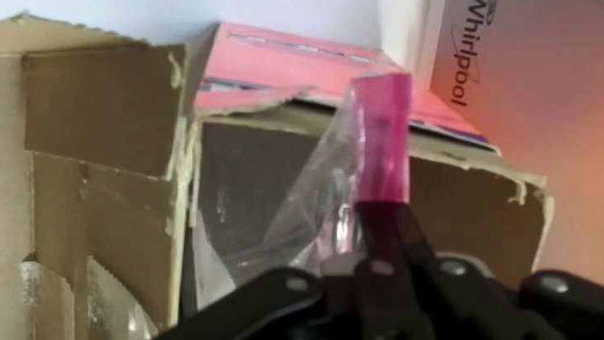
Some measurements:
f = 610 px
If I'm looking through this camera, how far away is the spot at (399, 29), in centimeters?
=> 36.9
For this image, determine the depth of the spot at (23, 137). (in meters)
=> 0.224
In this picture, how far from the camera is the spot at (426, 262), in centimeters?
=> 13.3
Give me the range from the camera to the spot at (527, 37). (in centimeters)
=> 30.3
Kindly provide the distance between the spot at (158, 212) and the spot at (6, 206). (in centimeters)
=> 9.6
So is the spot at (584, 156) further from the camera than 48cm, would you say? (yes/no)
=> No.
